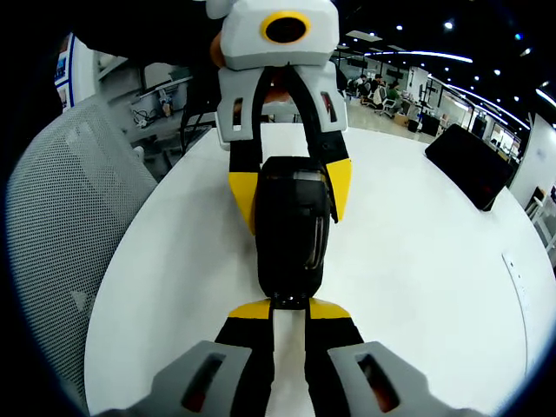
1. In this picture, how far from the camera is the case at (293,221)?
9.6 centimetres
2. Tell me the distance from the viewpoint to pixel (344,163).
12.7 centimetres
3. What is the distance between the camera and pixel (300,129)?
40.8 centimetres
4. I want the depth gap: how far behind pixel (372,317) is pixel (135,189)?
9.8 centimetres
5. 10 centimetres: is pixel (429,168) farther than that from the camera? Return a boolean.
True
